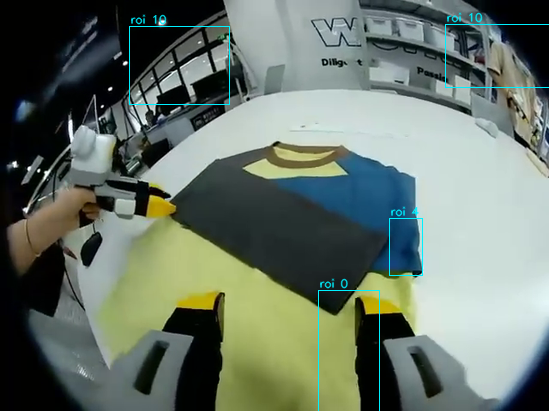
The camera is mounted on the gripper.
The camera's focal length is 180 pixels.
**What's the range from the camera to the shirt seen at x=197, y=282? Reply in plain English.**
The image puts the shirt seen at x=197, y=282 at a depth of 0.161 m.

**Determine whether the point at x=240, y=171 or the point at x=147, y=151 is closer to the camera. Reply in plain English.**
Of the point at x=240, y=171 and the point at x=147, y=151, the one in front from the camera's view is the point at x=240, y=171.

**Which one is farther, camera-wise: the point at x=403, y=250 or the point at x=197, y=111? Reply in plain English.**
Given the point at x=403, y=250 and the point at x=197, y=111, the farther one from the lens is the point at x=197, y=111.

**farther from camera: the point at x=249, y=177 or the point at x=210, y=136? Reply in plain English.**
Seen from the camera, of the point at x=249, y=177 and the point at x=210, y=136 the further one is the point at x=210, y=136.

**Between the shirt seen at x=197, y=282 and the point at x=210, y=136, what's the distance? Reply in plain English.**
Between the shirt seen at x=197, y=282 and the point at x=210, y=136, the distance is 0.484 m.

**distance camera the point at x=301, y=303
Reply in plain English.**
The z-distance from the camera to the point at x=301, y=303 is 0.132 m.

